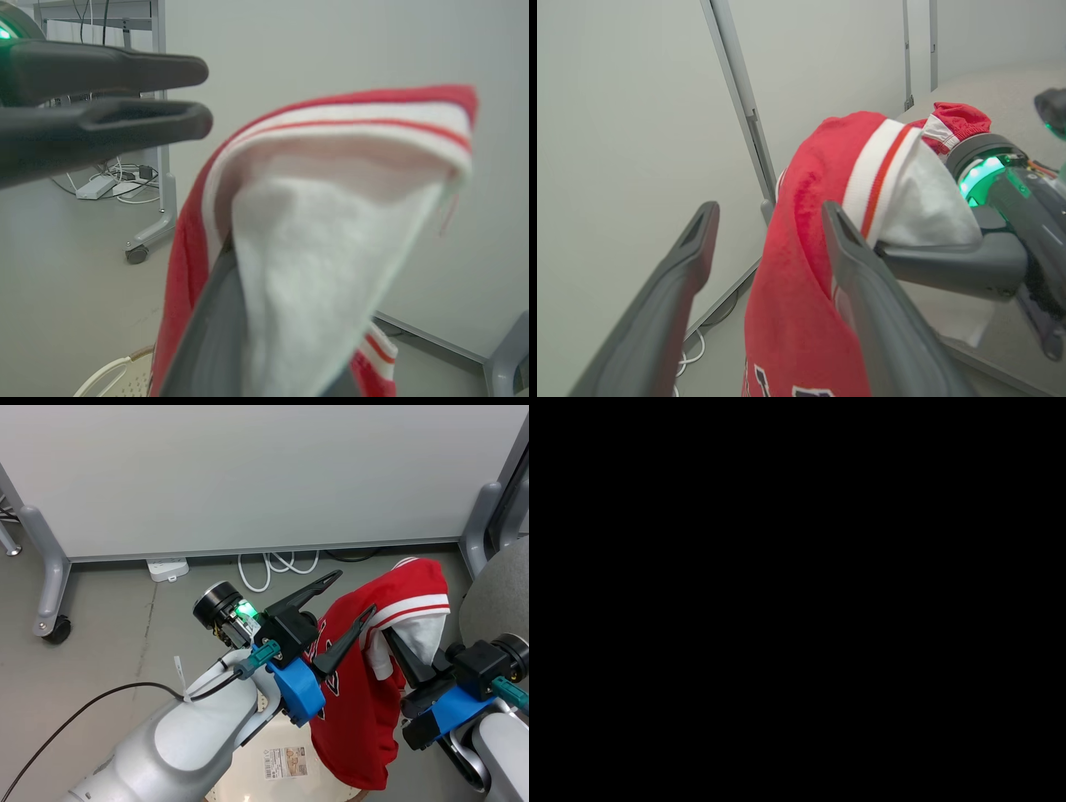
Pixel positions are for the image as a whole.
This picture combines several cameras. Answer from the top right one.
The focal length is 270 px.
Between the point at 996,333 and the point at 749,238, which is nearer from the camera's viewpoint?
the point at 996,333

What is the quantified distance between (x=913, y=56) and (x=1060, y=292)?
1693 mm

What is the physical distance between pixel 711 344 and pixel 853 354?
2.399 ft

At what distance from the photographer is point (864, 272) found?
7.4cm

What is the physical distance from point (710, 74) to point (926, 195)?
623 millimetres

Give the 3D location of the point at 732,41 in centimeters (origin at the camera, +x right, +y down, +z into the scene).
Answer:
(-16.8, -38.2, 62.8)

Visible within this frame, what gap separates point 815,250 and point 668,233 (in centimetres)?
56.5

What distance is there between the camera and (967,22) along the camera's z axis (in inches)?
50.22

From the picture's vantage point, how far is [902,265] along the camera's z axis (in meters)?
0.11

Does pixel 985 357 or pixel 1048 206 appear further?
pixel 985 357

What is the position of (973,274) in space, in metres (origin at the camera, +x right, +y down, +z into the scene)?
(0.061, 0.027, 0.102)

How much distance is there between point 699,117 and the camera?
594mm

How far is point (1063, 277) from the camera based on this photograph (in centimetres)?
9.3

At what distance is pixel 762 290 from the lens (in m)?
0.12

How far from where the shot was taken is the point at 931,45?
143.4cm

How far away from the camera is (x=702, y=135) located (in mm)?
609

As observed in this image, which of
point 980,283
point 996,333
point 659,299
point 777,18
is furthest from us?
point 777,18
